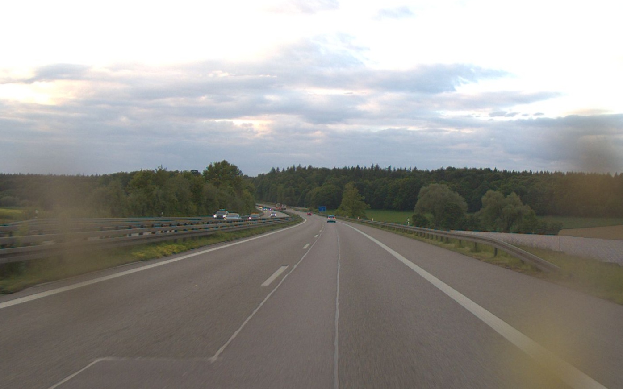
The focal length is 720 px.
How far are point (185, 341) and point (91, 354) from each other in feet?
3.68

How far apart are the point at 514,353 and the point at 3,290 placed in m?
10.9

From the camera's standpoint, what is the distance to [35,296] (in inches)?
531

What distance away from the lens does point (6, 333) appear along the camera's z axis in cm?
940

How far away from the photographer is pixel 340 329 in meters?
9.58

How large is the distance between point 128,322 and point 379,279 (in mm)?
7941

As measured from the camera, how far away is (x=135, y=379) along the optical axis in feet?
21.9

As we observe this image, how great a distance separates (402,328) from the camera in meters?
9.70

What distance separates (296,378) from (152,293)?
7821 millimetres

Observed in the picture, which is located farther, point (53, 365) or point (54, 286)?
point (54, 286)

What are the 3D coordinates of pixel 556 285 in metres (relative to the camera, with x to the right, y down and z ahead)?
(5.49, 1.94, 15.81)

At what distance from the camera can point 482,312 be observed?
36.9 ft

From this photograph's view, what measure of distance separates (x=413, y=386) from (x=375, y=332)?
2970mm

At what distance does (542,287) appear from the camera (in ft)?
50.0

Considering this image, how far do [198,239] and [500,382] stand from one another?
3314cm

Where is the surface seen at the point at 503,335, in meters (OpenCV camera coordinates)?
(2.46, 1.73, 9.09)

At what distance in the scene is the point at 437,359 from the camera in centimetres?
758

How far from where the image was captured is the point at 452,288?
15.0 meters

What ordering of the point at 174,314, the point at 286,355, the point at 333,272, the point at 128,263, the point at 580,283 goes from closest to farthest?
the point at 286,355, the point at 174,314, the point at 580,283, the point at 333,272, the point at 128,263

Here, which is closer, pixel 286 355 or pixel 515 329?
pixel 286 355

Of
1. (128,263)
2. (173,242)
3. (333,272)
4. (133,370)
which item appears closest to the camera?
(133,370)

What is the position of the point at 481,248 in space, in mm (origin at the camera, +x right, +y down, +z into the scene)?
(7338, 2222, 30634)

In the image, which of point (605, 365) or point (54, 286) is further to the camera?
point (54, 286)
